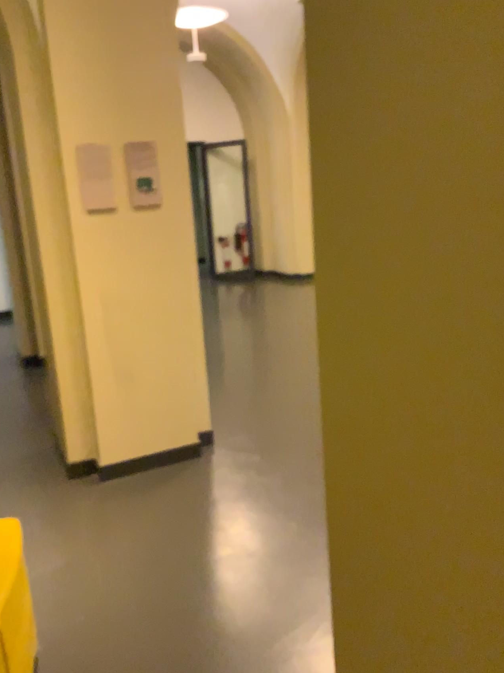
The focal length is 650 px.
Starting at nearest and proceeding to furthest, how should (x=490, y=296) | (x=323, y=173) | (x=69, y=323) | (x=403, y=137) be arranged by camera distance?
(x=490, y=296)
(x=403, y=137)
(x=323, y=173)
(x=69, y=323)

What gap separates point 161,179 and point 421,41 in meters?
2.85

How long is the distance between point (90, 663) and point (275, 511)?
3.58 feet

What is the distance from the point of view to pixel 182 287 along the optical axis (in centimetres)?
348

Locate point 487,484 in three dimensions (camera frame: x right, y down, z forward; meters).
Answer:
(0.18, 0.11, 0.50)

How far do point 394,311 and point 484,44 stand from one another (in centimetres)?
23

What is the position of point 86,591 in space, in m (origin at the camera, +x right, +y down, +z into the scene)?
(-0.62, 0.96, 2.46)

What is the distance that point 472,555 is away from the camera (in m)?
0.53

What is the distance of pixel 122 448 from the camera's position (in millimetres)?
3449

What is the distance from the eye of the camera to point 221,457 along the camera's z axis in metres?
3.60

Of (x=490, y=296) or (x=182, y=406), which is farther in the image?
(x=182, y=406)

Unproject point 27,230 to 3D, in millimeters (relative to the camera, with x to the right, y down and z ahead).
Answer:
(-1150, -543, 3300)

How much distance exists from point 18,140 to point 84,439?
1550 millimetres

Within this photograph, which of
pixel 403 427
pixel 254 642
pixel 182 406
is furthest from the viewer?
pixel 182 406

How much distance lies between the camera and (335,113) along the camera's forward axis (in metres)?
0.62

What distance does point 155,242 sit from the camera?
10.9ft

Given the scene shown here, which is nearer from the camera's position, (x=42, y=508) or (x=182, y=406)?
(x=42, y=508)

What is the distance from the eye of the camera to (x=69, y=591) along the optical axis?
8.12 feet

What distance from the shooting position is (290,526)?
111 inches

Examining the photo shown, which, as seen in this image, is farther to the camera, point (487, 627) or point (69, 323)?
point (69, 323)

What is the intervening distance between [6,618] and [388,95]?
1.71m

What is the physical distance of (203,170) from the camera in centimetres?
349

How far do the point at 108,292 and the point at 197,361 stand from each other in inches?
25.4
